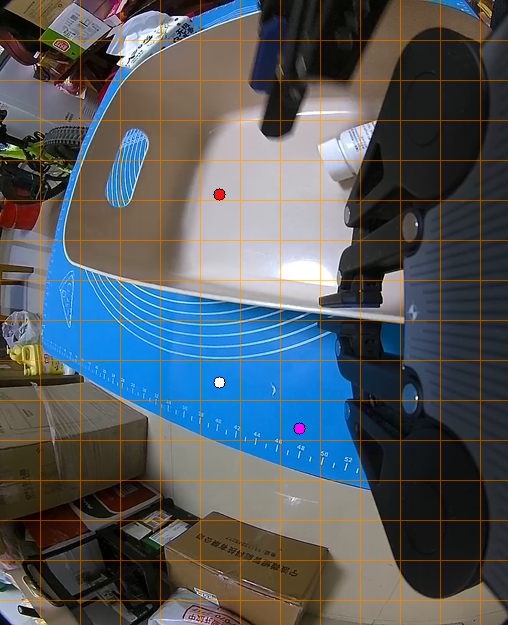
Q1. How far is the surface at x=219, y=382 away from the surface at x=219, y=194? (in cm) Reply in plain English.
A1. The 3D distance between the surface at x=219, y=382 and the surface at x=219, y=194 comes to 17.9 cm.

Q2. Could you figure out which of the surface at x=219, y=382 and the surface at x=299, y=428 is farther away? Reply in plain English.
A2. Measured from the camera, the farther of the surface at x=219, y=382 and the surface at x=299, y=428 is the surface at x=219, y=382.

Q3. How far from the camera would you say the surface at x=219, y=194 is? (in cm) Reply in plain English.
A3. Measured from the camera, the surface at x=219, y=194 is 27.0 cm away.

